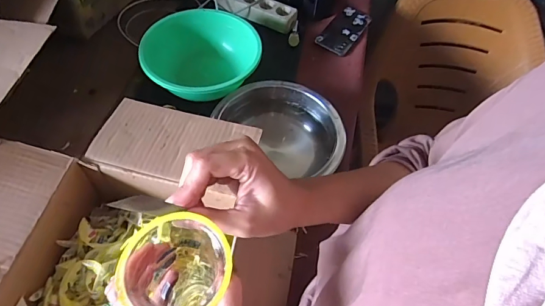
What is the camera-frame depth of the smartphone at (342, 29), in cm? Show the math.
Edges: (361, 10), (327, 51)
Real span across the line of sight ≈ 12.5 cm
Apparent span = √((361 − 327)² + (51 − 10)²) = 53 px
Focal length ≈ 380 px
Depth = focal length × real span / apparent span = 380 × 12.5 / 53 = 89.6 cm
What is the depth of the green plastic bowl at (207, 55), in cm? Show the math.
Edges: (137, 53), (262, 53)
Real span across the line of sight ≈ 25.0 cm
Apparent span = 262 − 137 = 125 px
Depth = focal length × real span / apparent span = 380 × 25.0 / 125 = 76.0 cm
